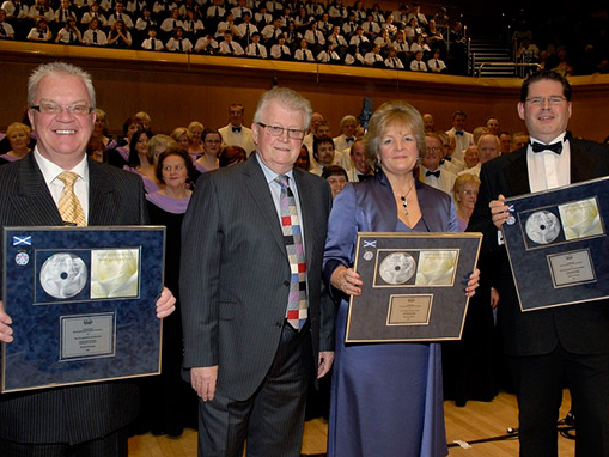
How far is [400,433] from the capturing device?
2.99 metres

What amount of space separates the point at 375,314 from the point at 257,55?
481 inches

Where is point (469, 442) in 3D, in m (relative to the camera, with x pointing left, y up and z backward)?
(-1.18, -1.52, -4.70)

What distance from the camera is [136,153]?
7.03 metres

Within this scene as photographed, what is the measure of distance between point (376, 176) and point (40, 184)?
152 centimetres

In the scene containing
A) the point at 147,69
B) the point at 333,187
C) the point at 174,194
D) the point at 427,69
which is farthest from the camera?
the point at 427,69

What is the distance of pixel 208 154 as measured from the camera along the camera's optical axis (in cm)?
848

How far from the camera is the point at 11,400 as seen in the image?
2174 mm

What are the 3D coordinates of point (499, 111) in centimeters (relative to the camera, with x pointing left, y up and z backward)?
(-480, 287, -1628)

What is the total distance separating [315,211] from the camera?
292 cm

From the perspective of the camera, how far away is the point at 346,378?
299cm

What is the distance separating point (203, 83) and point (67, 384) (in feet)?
40.7

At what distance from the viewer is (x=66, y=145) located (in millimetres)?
2243

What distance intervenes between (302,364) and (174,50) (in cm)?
1189

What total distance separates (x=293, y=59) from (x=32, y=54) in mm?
5322

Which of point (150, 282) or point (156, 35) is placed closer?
point (150, 282)

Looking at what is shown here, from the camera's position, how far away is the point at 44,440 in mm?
2179

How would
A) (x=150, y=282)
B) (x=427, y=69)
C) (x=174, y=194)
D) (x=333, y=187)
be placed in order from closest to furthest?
(x=150, y=282), (x=174, y=194), (x=333, y=187), (x=427, y=69)

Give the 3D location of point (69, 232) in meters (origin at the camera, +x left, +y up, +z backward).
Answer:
(0.73, -0.01, -2.05)

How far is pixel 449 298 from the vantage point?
2.84 meters

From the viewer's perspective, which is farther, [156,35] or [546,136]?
[156,35]

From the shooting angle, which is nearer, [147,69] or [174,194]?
[174,194]

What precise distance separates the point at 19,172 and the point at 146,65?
11805 mm
